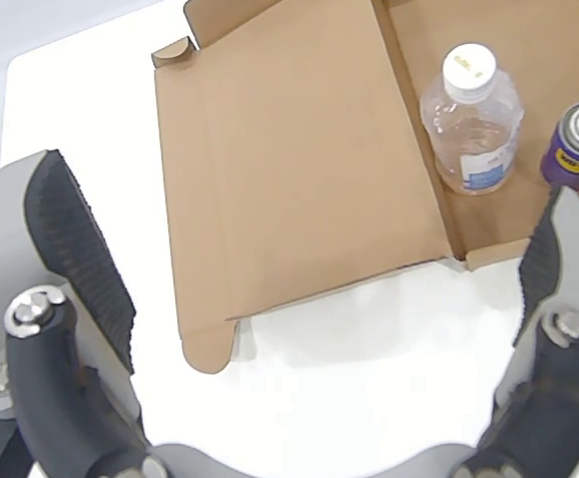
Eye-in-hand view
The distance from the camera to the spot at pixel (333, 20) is 43.7 centimeters.
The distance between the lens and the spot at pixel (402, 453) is 41.4 centimeters.
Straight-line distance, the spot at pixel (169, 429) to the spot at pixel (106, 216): 23.5 centimeters.
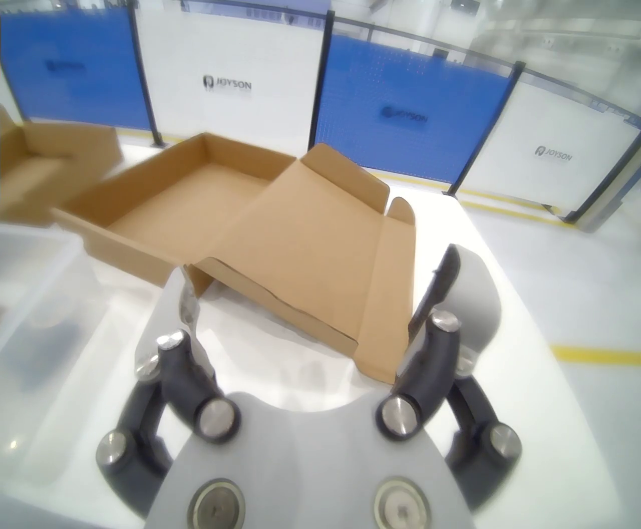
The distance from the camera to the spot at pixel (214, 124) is 216.9 centimeters.
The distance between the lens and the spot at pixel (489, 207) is 250.9 centimeters.
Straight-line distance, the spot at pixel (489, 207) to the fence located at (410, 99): 146.0 centimeters.
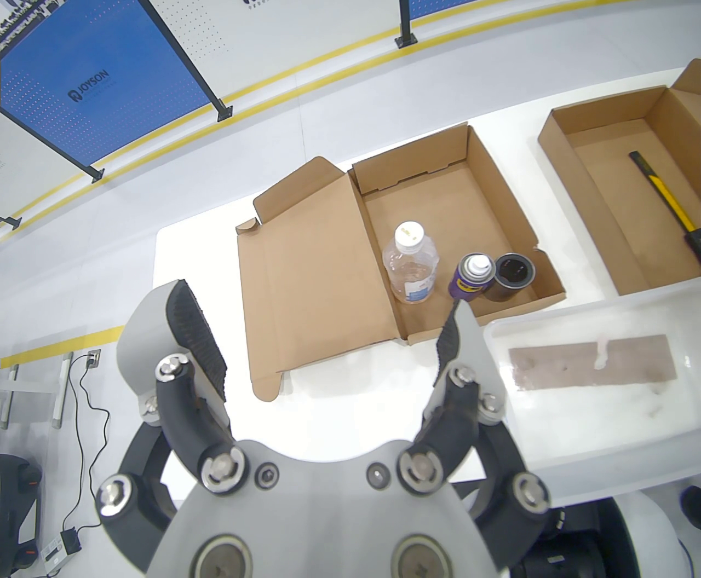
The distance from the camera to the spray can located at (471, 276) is 32.5 centimeters.
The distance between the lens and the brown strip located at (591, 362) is 34.1 centimeters.
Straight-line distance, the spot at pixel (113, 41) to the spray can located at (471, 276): 253.8 centimeters.
